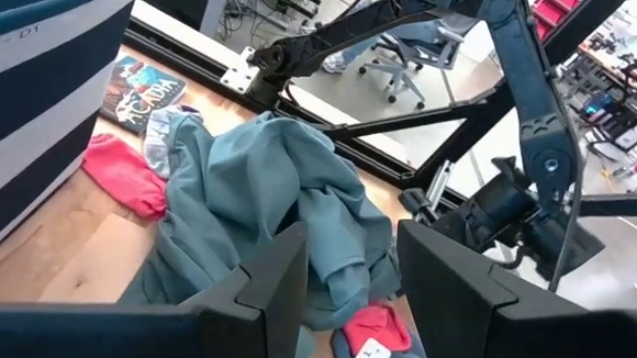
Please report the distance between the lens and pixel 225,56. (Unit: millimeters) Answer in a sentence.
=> Pixel 225,56 sits 748 millimeters from the camera.
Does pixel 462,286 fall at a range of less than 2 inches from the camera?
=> Nope.
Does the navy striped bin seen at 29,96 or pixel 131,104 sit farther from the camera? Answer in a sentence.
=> Of the navy striped bin seen at 29,96 and pixel 131,104, the camera is farther from pixel 131,104.
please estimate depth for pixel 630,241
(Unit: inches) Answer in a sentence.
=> The camera is separated from pixel 630,241 by 130.8 inches.
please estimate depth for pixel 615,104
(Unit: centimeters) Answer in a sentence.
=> The range from the camera to pixel 615,104 is 464.6 centimeters.
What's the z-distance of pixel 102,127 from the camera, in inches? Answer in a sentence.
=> The camera is separated from pixel 102,127 by 18.8 inches.
